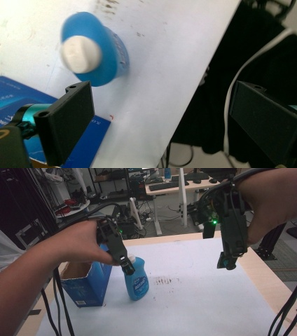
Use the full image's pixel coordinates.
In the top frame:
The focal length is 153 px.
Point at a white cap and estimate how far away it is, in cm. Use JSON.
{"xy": [81, 54], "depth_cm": 13.2}
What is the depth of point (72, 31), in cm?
15.0
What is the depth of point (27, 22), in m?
0.300
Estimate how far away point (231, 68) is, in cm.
44.2
